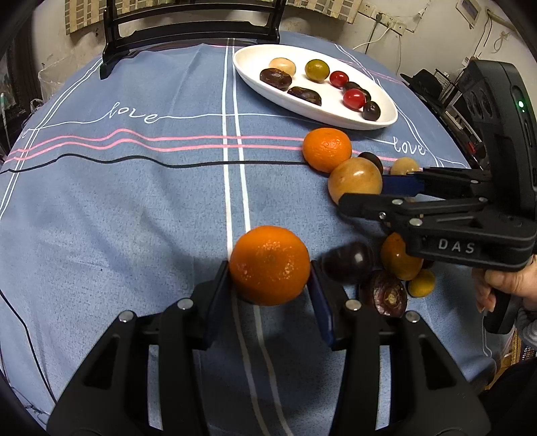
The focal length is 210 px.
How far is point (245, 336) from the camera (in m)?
0.108
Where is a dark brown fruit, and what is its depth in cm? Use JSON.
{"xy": [383, 292], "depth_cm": 11.9}
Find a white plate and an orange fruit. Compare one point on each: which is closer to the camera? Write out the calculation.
White plate: at (250, 59), depth ≈ 25.5 cm
Orange fruit: at (269, 261), depth ≈ 9.9 cm
Depths: 9.9 < 25.5
Closer to the camera: orange fruit
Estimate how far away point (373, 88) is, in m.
0.285
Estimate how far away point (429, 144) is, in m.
0.270
